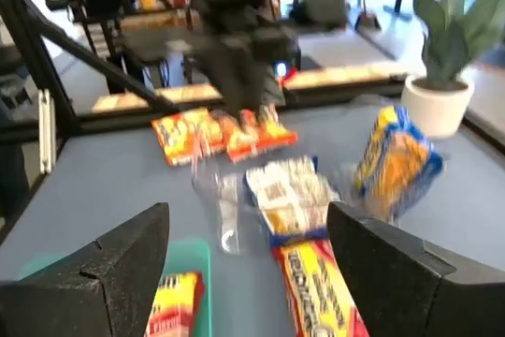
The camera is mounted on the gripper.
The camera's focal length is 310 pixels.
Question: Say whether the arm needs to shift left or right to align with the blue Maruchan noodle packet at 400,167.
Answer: Right.

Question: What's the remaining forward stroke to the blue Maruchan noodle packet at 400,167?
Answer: 0.195 m.

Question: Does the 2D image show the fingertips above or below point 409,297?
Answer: Above.

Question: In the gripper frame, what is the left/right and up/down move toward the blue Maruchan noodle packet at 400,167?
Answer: 0.168 m right, 0.054 m down.

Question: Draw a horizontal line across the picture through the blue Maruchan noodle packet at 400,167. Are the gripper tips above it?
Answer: No.

